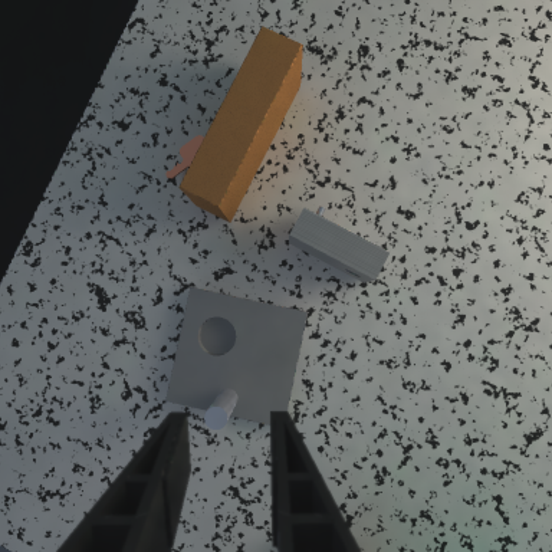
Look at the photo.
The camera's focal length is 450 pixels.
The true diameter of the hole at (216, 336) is 0.032 meters.
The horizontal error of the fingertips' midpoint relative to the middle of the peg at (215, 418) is 0.057 meters.
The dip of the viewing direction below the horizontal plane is 86 degrees.
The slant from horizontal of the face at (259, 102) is 0 degrees.
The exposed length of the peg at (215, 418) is 0.064 meters.
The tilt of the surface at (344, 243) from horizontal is 0 degrees.
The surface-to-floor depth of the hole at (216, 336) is 0.010 meters.
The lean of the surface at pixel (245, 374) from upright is 90 degrees.
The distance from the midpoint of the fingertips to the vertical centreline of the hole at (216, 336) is 0.045 meters.
